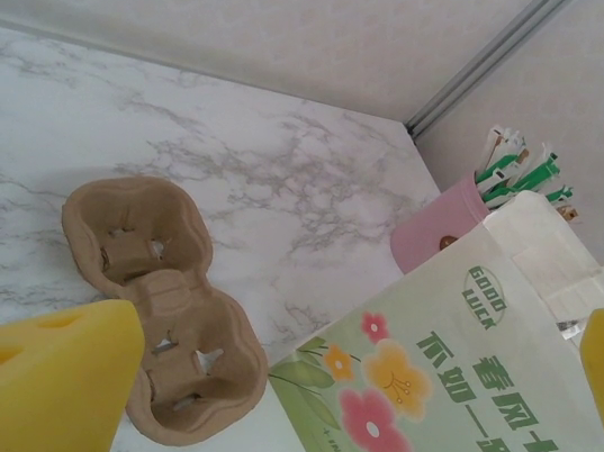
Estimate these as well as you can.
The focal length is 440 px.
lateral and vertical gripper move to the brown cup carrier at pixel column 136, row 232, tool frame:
0.203 metres to the left and 0.152 metres down
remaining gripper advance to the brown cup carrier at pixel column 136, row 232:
0.249 metres
